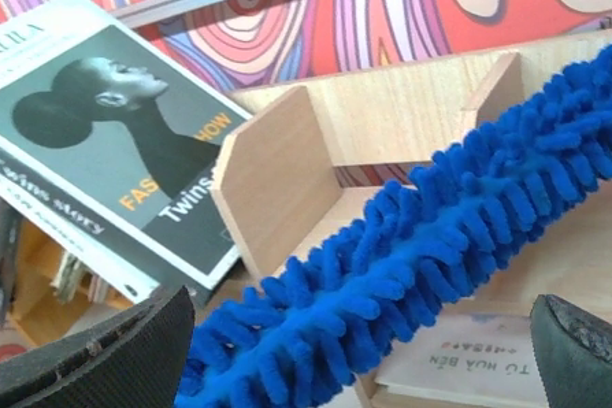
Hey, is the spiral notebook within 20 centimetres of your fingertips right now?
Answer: No.
